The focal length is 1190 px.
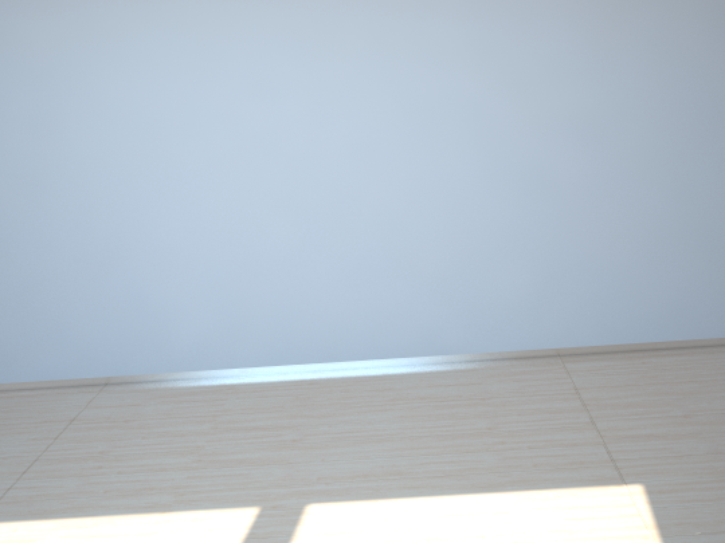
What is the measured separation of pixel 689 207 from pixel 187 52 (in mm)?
2678

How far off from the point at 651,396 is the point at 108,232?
285 centimetres

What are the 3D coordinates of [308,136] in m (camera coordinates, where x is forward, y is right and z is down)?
(6.06, -0.28, -0.69)

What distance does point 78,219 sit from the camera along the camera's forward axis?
20.3 feet

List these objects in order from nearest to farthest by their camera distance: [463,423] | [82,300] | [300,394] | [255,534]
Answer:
[255,534] < [463,423] < [300,394] < [82,300]

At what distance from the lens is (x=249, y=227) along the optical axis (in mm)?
6156

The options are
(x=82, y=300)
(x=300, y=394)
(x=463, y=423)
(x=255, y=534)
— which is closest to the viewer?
(x=255, y=534)

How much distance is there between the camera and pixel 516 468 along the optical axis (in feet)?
15.1

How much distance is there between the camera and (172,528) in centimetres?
426

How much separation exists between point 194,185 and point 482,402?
188 centimetres

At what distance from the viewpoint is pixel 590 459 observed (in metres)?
4.64

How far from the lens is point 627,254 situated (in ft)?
20.0

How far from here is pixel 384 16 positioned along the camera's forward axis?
5.94 metres

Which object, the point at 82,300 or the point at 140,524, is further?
the point at 82,300

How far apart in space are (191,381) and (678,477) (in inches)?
110

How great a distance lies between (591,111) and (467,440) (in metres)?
1.96

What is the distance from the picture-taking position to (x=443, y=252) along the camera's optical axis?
614cm

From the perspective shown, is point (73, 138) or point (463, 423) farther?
point (73, 138)

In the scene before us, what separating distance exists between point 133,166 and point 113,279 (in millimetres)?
602

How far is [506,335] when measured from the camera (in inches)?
244

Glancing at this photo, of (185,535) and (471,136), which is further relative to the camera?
(471,136)

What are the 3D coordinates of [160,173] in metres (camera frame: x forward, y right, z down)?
(6.13, -1.04, -0.51)

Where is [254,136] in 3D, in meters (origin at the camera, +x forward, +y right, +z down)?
(6.07, -0.55, -0.69)
